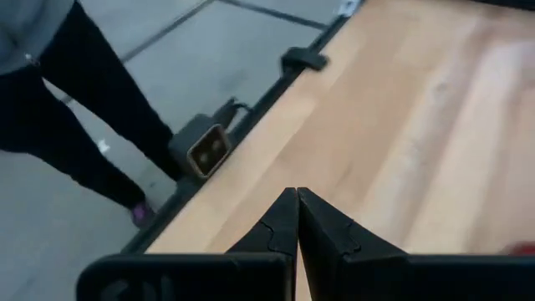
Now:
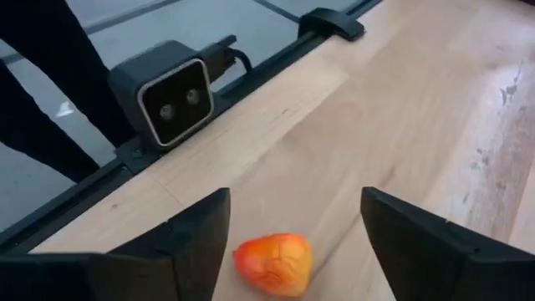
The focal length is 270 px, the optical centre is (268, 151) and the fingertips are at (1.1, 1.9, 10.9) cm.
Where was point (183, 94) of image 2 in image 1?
[211, 145]
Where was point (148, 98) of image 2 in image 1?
[193, 153]
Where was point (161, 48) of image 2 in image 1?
[194, 122]
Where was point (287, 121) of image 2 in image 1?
[278, 145]
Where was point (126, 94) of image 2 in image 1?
[180, 154]
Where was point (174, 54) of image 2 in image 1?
[201, 124]
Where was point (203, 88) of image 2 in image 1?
[221, 138]
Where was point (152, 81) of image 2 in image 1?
[194, 144]
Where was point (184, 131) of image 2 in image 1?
[214, 166]
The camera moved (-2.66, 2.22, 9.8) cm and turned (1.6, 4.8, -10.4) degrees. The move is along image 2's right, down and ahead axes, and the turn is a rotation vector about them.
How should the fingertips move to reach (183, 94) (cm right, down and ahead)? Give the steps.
In image 1: (211, 145)
Lens distortion: small
Corrected for the turn = (211, 145) rotated by (-1.6, -4.8, 10.4) degrees = (188, 140)
Parallax in y = 140 - 94 = 46 px
Pixels from centre = 140 - 151 = -11 px
Depth = (focal length * move down - pixels from centre * move ahead) / parallax = (270 * 2.22 - (-11) * 9.8) / 46 = (599.4 - (-107.8)) / 46 = 707.2 / 46 = 15.4 cm
Right of the camera = (x - centre x) * depth / focal length = (183 - 268) * 15.4 / 270 = -4.8 cm
Down from the camera = (y - centre y) * depth / focal length = (94 - 151) * 15.4 / 270 = -3.3 cm
Offset = (right, down, depth) - fingertips = (-4.8, -3.3, 15.4) - (1.1, 1.9, 10.9) = (-5.9, -5.2, 4.5) cm
If I closed now, would that point be between the fingertips? no
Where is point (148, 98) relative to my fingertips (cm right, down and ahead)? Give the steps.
In image 1: (193, 153)
Lens distortion: small
Corrected for the turn = (193, 153) rotated by (-1.6, -4.8, 10.4) degrees = (168, 145)
Parallax in y = 145 - 98 = 47 px
Pixels from centre = 145 - 151 = -6 px
Depth = (focal length * move down - pixels from centre * move ahead) / parallax = (270 * 2.22 - (-6) * 9.8) / 47 = (599.4 - (-58.8)) / 47 = 658.2 / 47 = 14.0 cm
Right of the camera = (x - centre x) * depth / focal length = (148 - 268) * 14.0 / 270 = -6.2 cm
Down from the camera = (y - centre y) * depth / focal length = (98 - 151) * 14.0 / 270 = -2.7 cm
Offset = (right, down, depth) - fingertips = (-6.2, -2.7, 14.0) - (1.1, 1.9, 10.9) = (-7.3, -4.6, 3.1) cm
If I closed now, would that point be between the fingertips? no
